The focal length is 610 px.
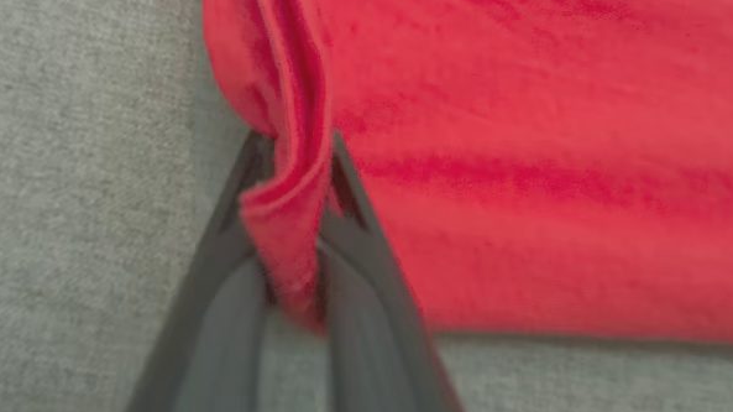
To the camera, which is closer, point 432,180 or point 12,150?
point 12,150

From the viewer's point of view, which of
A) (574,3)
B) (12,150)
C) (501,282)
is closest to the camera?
(12,150)

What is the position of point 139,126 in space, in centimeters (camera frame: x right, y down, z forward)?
(-4.1, -1.4, 10.6)

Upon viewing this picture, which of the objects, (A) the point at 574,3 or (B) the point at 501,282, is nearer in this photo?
(B) the point at 501,282

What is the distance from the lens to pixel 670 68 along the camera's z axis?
144mm

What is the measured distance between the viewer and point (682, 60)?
0.478ft

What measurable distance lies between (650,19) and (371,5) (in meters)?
0.066

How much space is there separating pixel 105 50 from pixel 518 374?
9.8 cm

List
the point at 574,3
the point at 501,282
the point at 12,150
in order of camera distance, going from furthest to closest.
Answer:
the point at 574,3 > the point at 501,282 > the point at 12,150

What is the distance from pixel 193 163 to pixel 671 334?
9.6 cm

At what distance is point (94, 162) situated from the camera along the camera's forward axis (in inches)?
3.99

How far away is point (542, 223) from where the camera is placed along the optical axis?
4.88 inches

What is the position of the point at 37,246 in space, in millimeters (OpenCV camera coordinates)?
(-54, 7, 95)

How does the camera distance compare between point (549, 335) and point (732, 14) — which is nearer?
point (549, 335)

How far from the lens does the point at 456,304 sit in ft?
0.373

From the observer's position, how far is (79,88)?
0.104 m

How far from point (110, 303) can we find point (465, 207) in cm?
6.7

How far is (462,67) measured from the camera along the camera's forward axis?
0.128 m

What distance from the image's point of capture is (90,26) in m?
0.108

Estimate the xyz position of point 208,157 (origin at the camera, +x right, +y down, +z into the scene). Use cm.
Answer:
(-2.9, -0.9, 10.8)

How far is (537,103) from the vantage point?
0.130 m

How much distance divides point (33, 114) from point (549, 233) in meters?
0.098

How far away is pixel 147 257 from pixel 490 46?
83 millimetres
